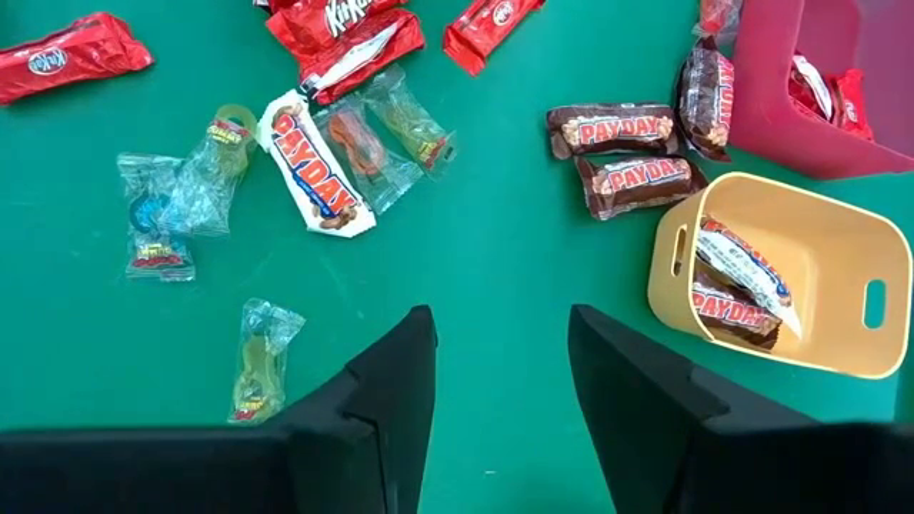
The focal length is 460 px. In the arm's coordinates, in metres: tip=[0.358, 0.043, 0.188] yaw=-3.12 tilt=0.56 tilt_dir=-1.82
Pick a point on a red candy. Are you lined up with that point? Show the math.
Red candy: at (93, 50)
Where the gripper would land: (421, 338)
Error right in the image ≈ -0.196 m
Error up in the image ≈ 0.161 m
Image right, in the arm's axes = (cos(yaw), sin(yaw)) = (cos(-3.12), sin(-3.12)) = (-1.000, -0.022)
Image up, in the arm's axes = (-sin(yaw), cos(yaw)) = (0.022, -1.000)
Move = error right · image right + error up · image up = -0.196 · (-1.000, -0.022) + 0.161 · (0.022, -1.000) = (0.200, -0.157) m
New position = tip + move = (0.358, 0.043) + (0.200, -0.157) = (0.558, -0.114) m
Length of the move = √(0.200² + (-0.157)²) = 0.254 m
Lined up (within 0.02 m)? 0.254 ≥ 0.02, so no
